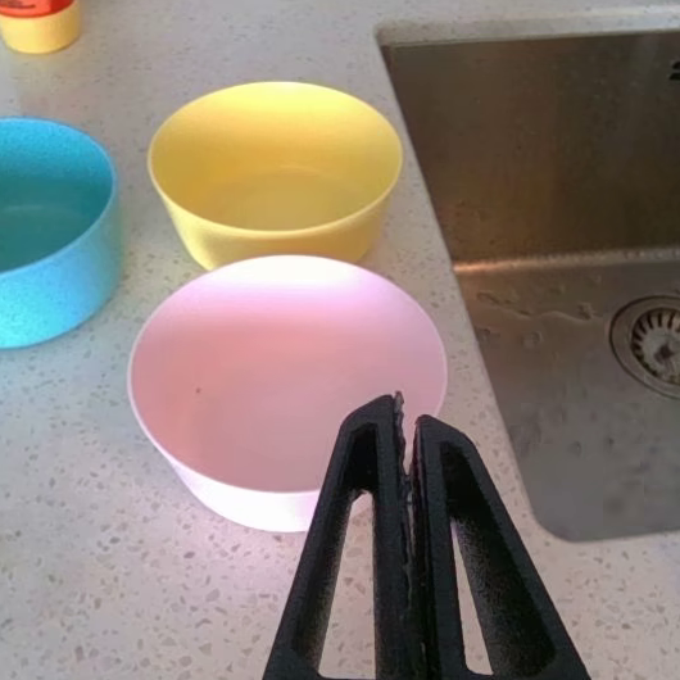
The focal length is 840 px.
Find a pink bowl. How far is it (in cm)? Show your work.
Location: (290, 336)
Opposite edges: (175, 469), (384, 280)
Size in the image = sqrt((384 - 175)**2 + (469 - 280)**2) = 282 px
Physical size ~ 11.6 cm
Depth = focal length * physical size / size in the image = 840 * 11.6 / 282 = 34.6 cm
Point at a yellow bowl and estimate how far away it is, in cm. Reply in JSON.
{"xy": [279, 150], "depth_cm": 45.2}
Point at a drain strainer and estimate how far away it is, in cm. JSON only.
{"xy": [678, 340], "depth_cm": 72.0}
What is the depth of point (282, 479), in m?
0.347
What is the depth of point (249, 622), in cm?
31.2
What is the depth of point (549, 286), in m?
0.753
